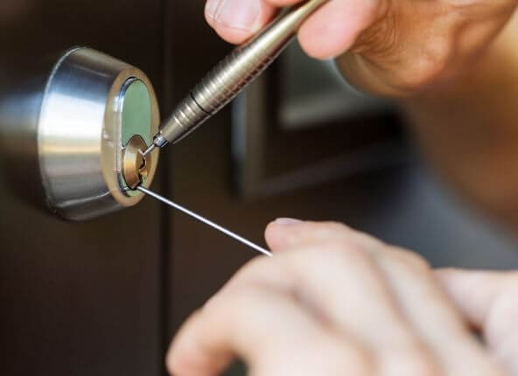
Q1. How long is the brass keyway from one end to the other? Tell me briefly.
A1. Probably 1.5 cm.

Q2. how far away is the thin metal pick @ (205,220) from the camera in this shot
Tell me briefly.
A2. About 32.2 cm.

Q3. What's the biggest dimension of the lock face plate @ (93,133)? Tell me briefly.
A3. Maybe 4.5 cm.

